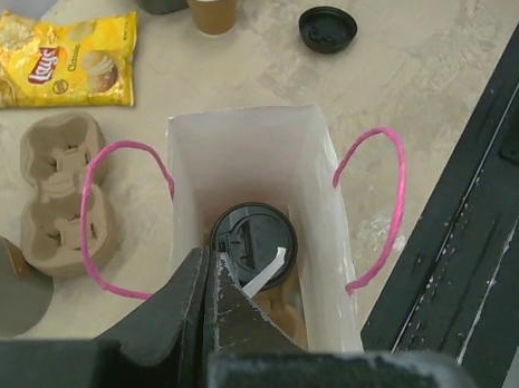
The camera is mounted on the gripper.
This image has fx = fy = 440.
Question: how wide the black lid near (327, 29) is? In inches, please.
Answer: 3.5 in

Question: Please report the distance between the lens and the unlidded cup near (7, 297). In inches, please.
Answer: 18.2 in

